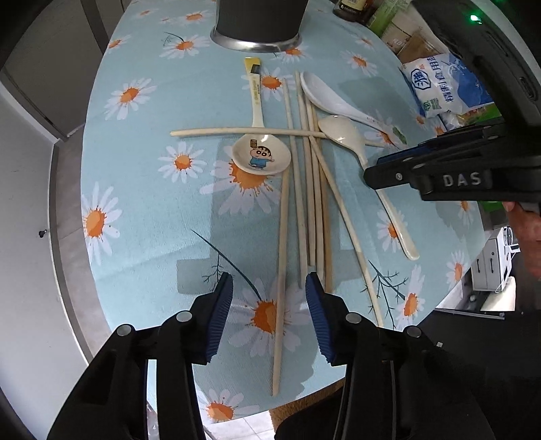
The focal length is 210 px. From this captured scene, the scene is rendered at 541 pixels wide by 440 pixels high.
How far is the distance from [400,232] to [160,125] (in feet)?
0.766

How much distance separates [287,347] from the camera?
136 mm

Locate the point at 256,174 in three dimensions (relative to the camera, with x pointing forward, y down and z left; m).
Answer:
(0.142, -0.036, 0.011)

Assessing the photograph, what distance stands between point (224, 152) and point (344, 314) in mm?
137

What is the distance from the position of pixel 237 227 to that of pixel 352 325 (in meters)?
0.101

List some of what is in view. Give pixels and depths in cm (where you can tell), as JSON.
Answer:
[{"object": "blue-white salt bag", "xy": [443, 84]}, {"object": "cartoon spoon", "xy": [261, 156], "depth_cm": 15.4}, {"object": "black utensil holder", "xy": [258, 18]}]

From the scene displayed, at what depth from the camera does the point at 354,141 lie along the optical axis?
160 millimetres

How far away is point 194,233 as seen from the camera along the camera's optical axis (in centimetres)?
13.9

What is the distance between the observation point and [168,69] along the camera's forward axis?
0.159m

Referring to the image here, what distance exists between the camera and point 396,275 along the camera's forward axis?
0.159m

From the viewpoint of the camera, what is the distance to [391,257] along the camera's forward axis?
161 millimetres

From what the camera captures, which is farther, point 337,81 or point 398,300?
point 337,81

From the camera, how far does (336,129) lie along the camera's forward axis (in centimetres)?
15.8

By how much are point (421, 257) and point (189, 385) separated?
8.36 inches

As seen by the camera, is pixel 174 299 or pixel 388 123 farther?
pixel 388 123

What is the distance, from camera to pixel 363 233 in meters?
0.160

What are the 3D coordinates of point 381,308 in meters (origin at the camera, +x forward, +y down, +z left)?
(0.152, 0.070, -0.094)

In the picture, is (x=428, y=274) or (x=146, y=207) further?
(x=428, y=274)
